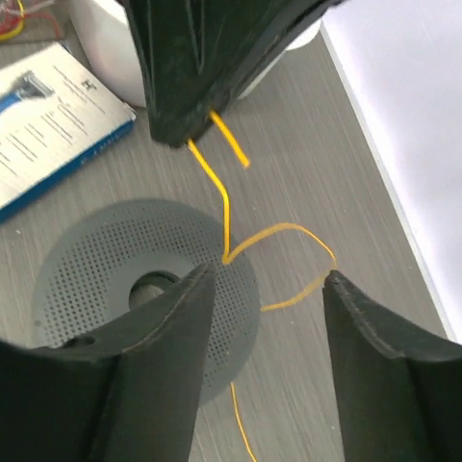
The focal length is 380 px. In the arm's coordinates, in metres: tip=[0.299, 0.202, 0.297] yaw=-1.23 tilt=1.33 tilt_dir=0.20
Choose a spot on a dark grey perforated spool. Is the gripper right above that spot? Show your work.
Dark grey perforated spool: pixel (133, 240)
Going straight down, the gripper lands at: (130, 349)
Gap right in the image ≈ -0.024 m
Gap up in the image ≈ 0.088 m
Image right, in the arm's axes = (cos(yaw), sin(yaw)) = (cos(-1.23), sin(-1.23)) = (0.334, -0.942)
Image up, in the arm's axes = (-sin(yaw), cos(yaw)) = (0.942, 0.334)
Move = gap right × image right + gap up × image up = -0.024 × (0.334, -0.942) + 0.088 × (0.942, 0.334) = (0.075, 0.052) m
Target = tip + move = (0.299, 0.202) + (0.075, 0.052) = (0.374, 0.254) m
Distance to move = √(0.075² + 0.052²) = 0.091 m
Lined up (within 0.02 m)? 0.091 ≥ 0.02, so no
